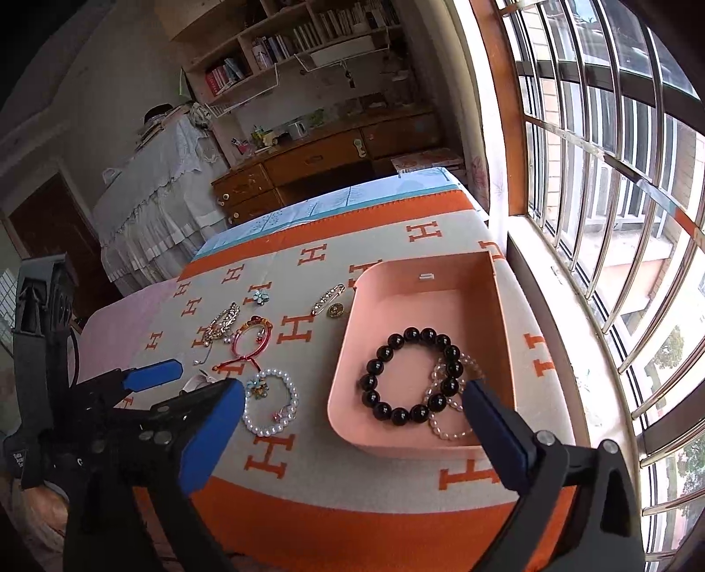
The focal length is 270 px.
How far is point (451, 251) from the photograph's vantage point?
0.318m

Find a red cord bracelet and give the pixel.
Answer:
[252, 339]

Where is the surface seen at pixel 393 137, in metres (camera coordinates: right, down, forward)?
(0.170, -0.709, 0.988)

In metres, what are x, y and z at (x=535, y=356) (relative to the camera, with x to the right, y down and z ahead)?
(0.157, 0.046, 0.191)

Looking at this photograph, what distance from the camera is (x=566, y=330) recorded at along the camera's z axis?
0.522 meters

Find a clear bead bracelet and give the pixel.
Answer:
[453, 423]

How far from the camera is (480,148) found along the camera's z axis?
0.591m

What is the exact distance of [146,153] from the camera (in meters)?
1.169

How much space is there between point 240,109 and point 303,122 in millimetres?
453

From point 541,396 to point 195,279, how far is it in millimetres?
636

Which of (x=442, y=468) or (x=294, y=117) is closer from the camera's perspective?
(x=442, y=468)

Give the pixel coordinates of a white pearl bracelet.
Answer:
[269,403]

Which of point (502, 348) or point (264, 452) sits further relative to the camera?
point (264, 452)

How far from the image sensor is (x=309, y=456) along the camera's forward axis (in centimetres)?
20.1

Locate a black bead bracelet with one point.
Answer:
[410,373]

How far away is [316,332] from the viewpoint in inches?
11.83

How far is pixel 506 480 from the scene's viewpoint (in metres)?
0.061

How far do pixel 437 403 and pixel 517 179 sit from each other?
94.5 centimetres

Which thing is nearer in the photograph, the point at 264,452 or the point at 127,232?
the point at 264,452

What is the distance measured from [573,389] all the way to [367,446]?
0.589 metres

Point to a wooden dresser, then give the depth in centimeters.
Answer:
(317, 162), 111.3 centimeters

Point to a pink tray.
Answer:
(503, 307)

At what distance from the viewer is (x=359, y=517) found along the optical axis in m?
0.153
